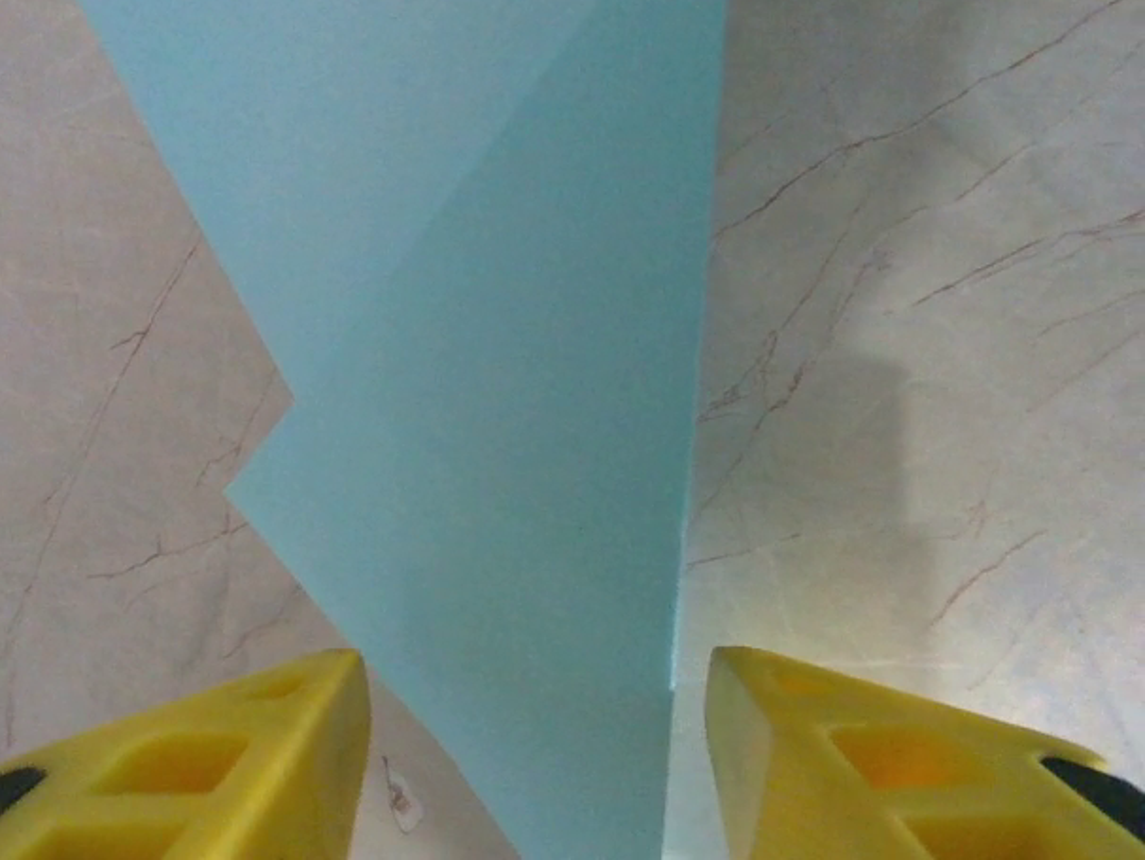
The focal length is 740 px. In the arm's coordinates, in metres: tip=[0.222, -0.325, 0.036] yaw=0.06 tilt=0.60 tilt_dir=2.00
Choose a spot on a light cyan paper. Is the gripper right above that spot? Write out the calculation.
Light cyan paper: pixel (478, 329)
Going straight down, the gripper lands at: (565, 655)
Gap right in the image ≈ -0.012 m
Gap up in the image ≈ 0.050 m
Image right, in the arm's axes = (cos(yaw), sin(yaw)) = (cos(0.06), sin(0.06)) = (0.998, 0.060)
Image up, in the arm's axes = (-sin(yaw), cos(yaw)) = (-0.060, 0.998)
Move = gap right × image right + gap up × image up = -0.012 × (0.998, 0.060) + 0.050 × (-0.060, 0.998) = (-0.015, 0.049) m
Target = tip + move = (0.222, -0.325) + (-0.015, 0.049) = (0.207, -0.276) m
Length of the move = √((-0.015)² + 0.049²) = 0.051 m
Lined up (within 0.02 m)? 0.051 ≥ 0.02, so no
